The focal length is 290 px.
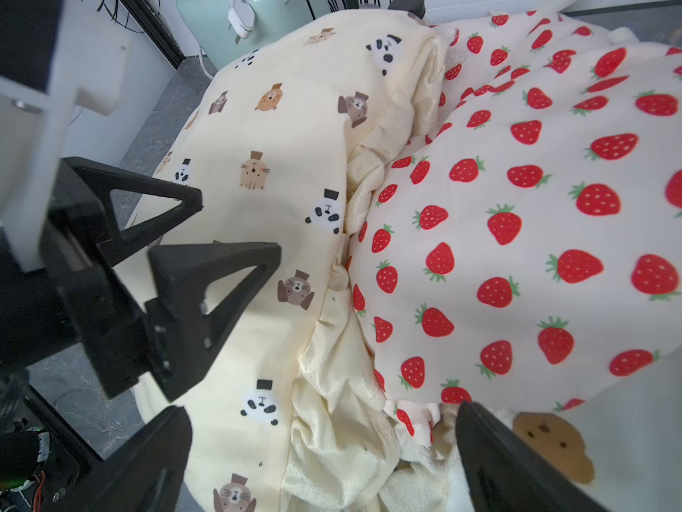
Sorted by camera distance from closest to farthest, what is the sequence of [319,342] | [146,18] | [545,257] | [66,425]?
[545,257], [319,342], [66,425], [146,18]

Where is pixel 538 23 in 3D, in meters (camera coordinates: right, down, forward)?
(0.195, -0.215, 0.297)

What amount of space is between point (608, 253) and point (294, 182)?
0.202 meters

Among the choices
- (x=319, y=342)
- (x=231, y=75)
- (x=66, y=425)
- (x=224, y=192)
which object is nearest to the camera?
(x=319, y=342)

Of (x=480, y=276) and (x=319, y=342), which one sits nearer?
(x=480, y=276)

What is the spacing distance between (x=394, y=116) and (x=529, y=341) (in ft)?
0.643

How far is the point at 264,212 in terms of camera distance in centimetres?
23.9

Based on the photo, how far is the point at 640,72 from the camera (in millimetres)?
176

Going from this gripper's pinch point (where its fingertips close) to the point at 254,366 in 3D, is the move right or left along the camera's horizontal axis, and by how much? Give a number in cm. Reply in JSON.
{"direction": "left", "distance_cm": 5.9}

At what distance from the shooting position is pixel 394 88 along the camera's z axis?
26.3 centimetres

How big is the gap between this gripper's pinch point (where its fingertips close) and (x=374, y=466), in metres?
0.149

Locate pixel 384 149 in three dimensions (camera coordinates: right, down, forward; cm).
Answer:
(3.7, -8.8, 25.7)

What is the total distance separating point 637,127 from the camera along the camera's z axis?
6.10 inches

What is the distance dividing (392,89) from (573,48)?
141 millimetres

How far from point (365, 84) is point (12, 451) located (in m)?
0.598

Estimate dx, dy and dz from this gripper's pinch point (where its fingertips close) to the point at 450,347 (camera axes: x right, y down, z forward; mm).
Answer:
(69, -1, 76)

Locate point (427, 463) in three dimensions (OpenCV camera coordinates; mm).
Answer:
(60, 136, 206)

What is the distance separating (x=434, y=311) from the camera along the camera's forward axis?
0.175 meters

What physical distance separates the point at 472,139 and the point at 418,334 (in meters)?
0.126

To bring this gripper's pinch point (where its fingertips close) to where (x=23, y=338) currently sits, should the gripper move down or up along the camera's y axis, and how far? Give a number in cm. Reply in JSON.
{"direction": "up", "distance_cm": 1.9}

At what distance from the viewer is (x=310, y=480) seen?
208mm

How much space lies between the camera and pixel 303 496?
0.689ft

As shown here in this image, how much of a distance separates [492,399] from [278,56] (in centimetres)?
33.1

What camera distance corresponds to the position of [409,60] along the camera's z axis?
265mm

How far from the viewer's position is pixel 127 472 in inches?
2.50

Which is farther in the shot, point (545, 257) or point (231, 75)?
point (231, 75)

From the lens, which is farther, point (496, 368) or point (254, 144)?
point (254, 144)
